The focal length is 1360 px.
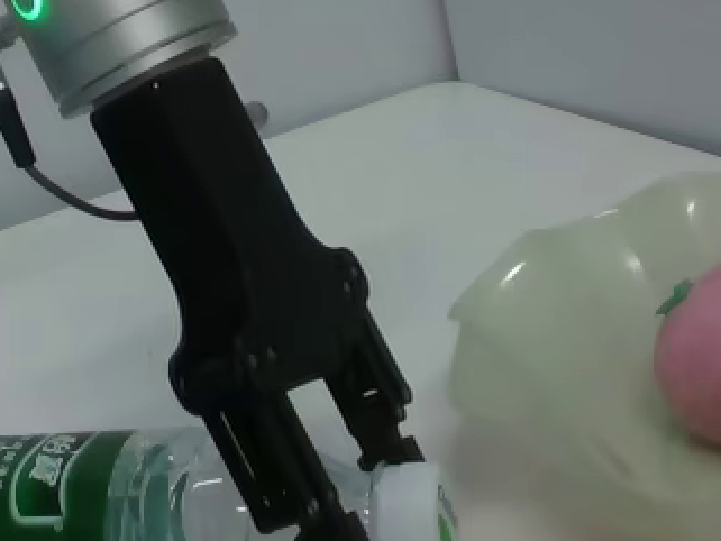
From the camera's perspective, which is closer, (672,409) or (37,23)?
(37,23)

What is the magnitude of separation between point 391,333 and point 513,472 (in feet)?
0.42

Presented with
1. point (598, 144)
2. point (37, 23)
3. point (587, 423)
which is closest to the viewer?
point (37, 23)

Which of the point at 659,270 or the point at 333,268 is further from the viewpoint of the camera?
the point at 659,270

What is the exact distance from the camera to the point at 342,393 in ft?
1.36

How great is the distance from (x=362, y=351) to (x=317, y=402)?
147mm

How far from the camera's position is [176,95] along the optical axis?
13.55 inches

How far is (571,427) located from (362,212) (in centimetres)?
28.0

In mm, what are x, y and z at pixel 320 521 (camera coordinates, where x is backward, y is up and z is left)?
(-355, -64, 11)

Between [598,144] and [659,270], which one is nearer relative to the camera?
[659,270]

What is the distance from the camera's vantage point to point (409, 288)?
62.8 cm

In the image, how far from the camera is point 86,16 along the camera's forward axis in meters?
0.34

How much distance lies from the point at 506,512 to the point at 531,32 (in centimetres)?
43.1

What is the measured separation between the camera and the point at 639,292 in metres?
0.52

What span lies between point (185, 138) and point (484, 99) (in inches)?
21.25

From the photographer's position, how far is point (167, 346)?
619mm

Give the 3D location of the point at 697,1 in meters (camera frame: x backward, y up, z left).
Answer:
(-0.683, 0.133, -0.165)

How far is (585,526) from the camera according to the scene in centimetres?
44.1

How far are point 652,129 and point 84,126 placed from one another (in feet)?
1.13

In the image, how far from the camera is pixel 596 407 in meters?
0.48

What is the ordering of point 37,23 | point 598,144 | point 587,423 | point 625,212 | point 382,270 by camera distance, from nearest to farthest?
point 37,23, point 587,423, point 625,212, point 382,270, point 598,144

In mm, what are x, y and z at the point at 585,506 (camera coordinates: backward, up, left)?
(-451, -75, -71)

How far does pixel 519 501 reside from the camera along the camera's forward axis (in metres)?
0.46
